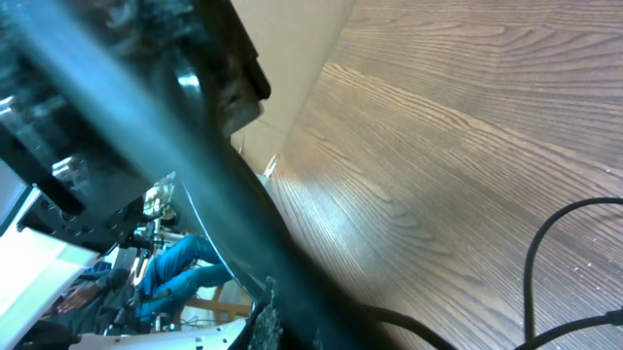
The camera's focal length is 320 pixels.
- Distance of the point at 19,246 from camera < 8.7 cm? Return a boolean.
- False
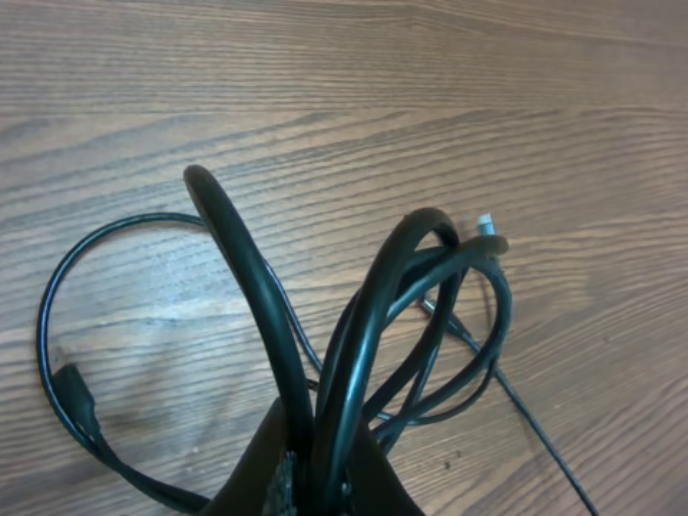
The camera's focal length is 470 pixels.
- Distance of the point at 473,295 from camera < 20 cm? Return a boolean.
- False
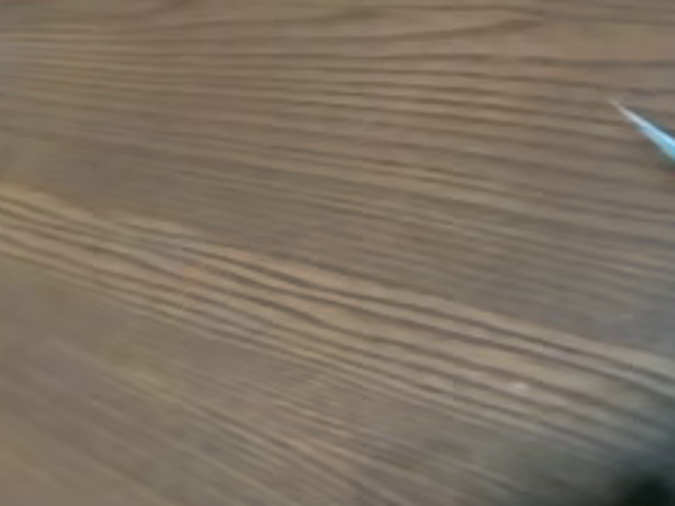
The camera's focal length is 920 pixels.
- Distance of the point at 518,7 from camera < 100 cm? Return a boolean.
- True
